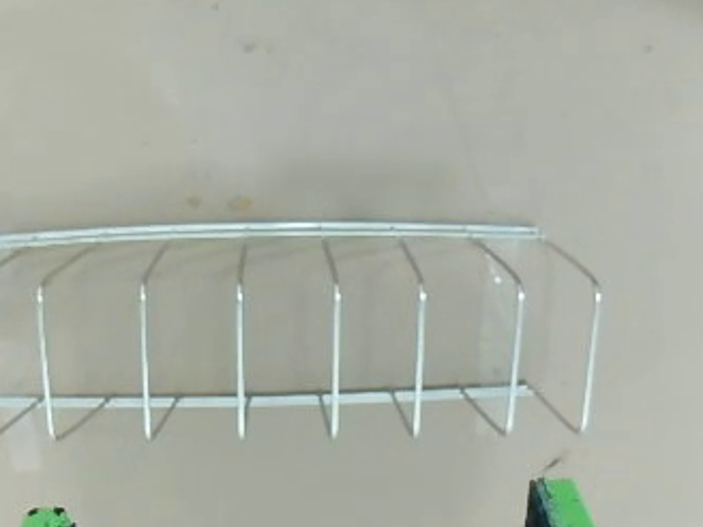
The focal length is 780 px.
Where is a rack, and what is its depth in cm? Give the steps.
Position in the image: (301, 279)
Endpoints: (242, 224), (244, 436)
Apparent size = √((244 - 242)² + (436 - 224)²) = 212 px
Actual size ≈ 11.2 cm
Depth = focal length × actual size / apparent size = 780 × 11.2 / 212 = 41.2 cm
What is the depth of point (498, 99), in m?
0.377
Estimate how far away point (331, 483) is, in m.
0.424
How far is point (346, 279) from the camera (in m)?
0.398
